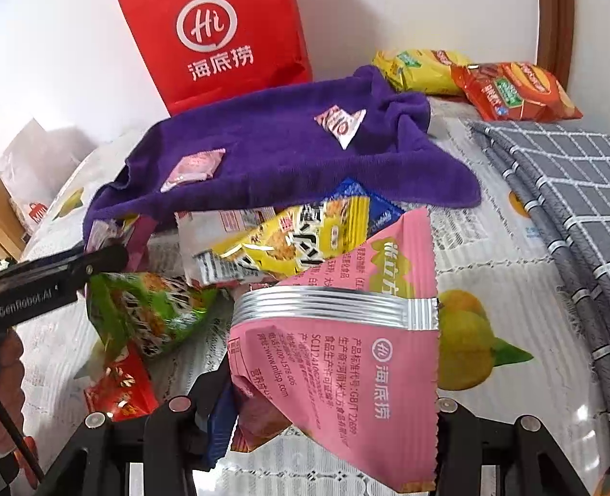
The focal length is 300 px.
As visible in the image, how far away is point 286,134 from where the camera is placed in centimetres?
32.8

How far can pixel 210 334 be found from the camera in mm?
183

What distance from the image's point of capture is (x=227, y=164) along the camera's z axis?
30.7 cm

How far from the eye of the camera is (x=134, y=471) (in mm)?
123

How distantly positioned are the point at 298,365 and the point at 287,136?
295mm

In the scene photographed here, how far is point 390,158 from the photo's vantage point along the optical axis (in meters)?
0.209

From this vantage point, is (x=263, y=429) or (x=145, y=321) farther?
(x=145, y=321)

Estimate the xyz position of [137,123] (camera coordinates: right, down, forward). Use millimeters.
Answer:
(-354, -269, 518)

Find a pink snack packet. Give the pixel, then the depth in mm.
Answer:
[340, 366], 73 mm

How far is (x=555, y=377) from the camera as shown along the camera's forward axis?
116 millimetres

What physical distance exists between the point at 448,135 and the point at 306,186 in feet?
0.610

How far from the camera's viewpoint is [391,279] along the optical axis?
0.079m

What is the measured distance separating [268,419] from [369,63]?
0.542 metres

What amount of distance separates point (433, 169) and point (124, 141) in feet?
1.831

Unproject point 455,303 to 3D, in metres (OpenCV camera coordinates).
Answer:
(0.093, 0.033, 0.165)

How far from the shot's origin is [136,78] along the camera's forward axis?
0.442m

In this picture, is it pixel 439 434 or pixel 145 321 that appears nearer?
pixel 439 434

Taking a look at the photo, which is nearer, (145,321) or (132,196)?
(145,321)
